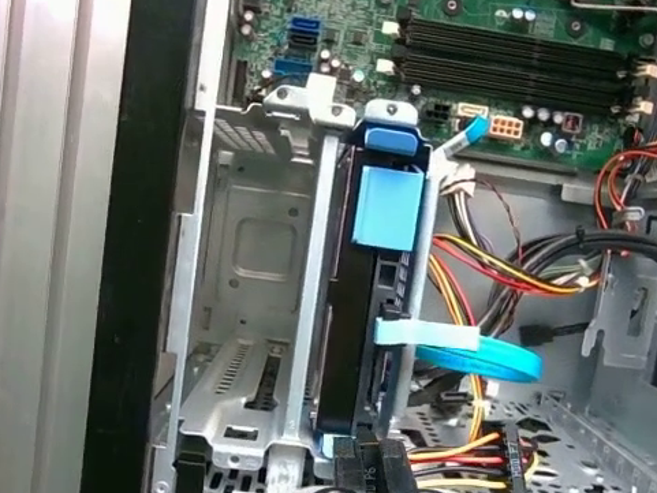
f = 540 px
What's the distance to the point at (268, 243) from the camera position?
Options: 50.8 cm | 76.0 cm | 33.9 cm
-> 33.9 cm
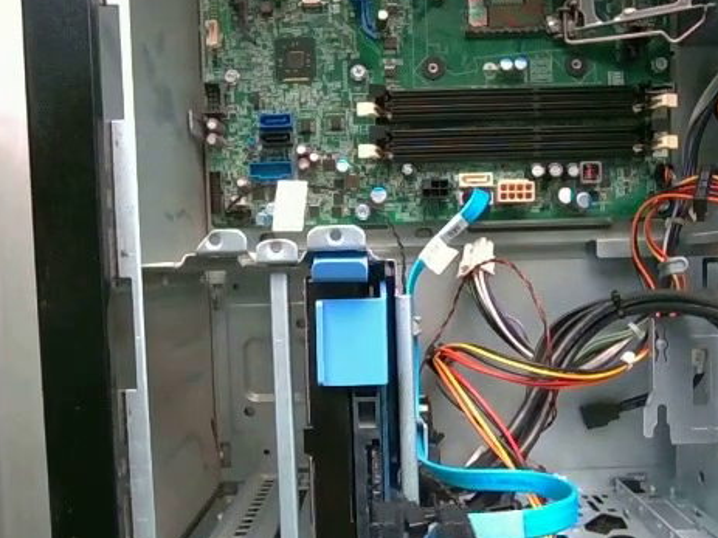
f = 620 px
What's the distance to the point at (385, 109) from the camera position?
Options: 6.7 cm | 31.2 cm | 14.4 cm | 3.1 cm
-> 31.2 cm
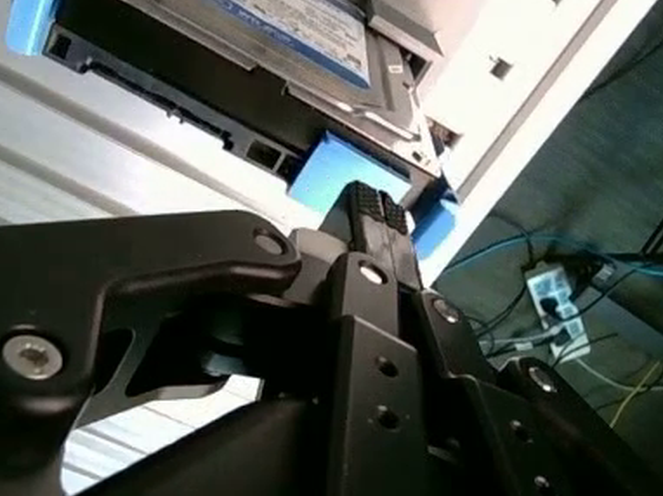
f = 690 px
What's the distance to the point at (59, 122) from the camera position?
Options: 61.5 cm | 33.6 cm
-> 33.6 cm
